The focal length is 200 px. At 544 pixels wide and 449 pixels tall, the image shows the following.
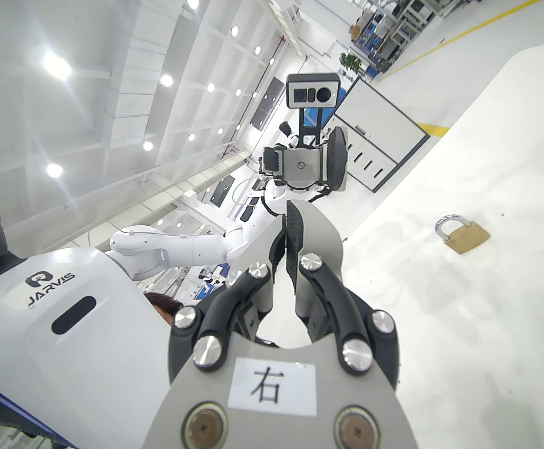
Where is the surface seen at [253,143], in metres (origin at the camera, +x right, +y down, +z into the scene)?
(-0.626, -2.060, 5.906)

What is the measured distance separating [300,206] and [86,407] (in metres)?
0.417

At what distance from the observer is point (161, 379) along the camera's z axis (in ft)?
1.060

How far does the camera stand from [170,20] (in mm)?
2698

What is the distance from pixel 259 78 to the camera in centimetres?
555.3

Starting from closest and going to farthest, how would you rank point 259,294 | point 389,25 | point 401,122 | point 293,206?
point 259,294 → point 293,206 → point 401,122 → point 389,25

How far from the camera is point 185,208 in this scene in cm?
526.5

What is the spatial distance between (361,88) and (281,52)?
5.104 meters

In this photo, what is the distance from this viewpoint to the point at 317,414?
0.047 meters

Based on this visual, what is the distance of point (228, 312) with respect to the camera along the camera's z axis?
72 mm

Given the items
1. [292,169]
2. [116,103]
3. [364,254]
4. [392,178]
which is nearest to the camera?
[292,169]

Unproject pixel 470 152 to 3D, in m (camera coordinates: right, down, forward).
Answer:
(0.351, -0.111, 0.350)

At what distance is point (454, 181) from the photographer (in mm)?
354

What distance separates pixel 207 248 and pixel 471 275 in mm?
548

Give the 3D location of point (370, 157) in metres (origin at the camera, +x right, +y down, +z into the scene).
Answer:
(0.962, -0.564, 2.047)

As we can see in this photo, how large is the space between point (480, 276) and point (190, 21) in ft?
14.466

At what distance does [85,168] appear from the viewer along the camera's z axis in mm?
3090

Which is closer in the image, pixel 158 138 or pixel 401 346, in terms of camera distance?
pixel 401 346

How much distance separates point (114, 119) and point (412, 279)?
4071mm

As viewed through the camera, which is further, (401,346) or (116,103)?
(116,103)

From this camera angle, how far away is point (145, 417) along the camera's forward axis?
0.281 metres

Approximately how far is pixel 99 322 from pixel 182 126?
485.4 cm

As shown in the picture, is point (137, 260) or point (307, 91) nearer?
point (307, 91)
